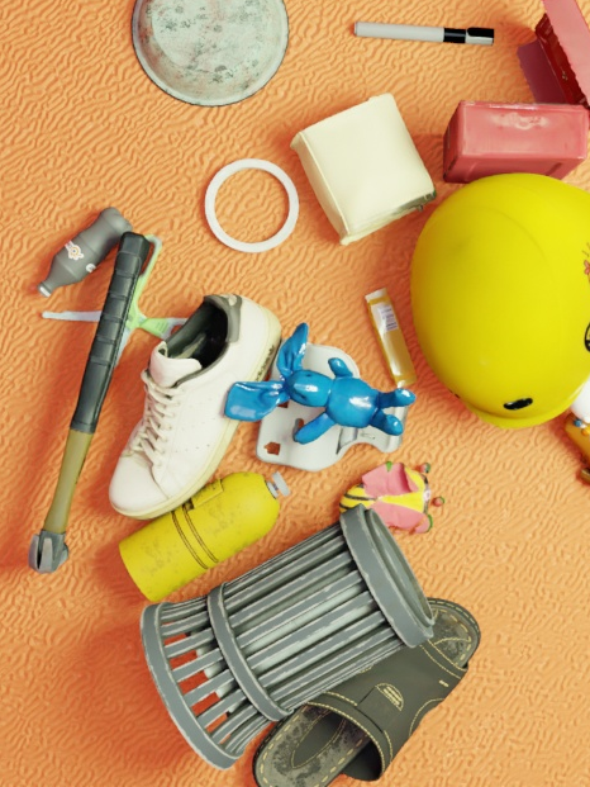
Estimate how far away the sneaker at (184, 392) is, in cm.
110.0
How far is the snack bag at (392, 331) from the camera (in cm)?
116.4
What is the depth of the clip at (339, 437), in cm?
114.5
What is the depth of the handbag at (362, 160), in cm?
113.9
